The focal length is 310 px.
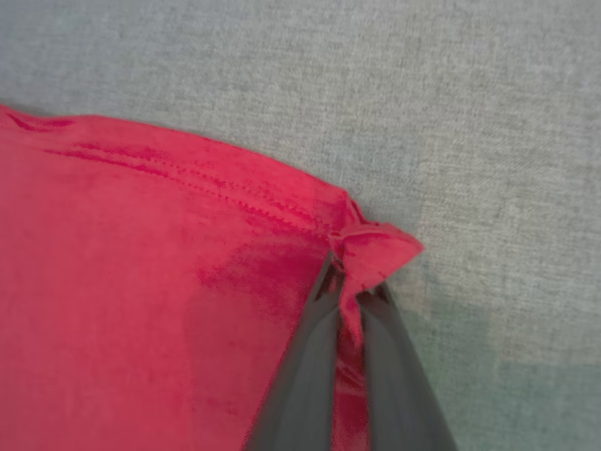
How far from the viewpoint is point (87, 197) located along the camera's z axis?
11.8 cm

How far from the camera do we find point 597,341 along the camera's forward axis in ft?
0.28

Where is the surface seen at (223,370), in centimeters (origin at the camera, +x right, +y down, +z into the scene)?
(-2.6, 4.9, 10.6)

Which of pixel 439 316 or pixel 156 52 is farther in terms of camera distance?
pixel 156 52

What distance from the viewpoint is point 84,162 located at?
0.12 metres

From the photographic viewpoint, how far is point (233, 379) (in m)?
0.10

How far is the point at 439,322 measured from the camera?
0.10m

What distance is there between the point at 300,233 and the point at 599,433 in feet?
0.39

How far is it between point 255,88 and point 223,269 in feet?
0.22

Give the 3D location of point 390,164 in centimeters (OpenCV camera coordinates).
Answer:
(3.2, -2.2, 10.5)

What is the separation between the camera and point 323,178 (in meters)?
0.11

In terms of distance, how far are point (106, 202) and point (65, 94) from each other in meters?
0.05

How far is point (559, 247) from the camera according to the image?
0.09m

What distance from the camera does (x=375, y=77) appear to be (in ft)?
0.35

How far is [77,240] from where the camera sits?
0.388 ft

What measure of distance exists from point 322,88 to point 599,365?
0.13 meters

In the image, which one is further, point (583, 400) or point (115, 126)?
point (115, 126)

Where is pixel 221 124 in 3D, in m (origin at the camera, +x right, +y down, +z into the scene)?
(-0.029, -0.038, 0.119)

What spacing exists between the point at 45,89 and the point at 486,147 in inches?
6.87

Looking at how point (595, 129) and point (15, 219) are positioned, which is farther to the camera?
point (15, 219)

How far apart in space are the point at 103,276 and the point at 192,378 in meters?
0.05
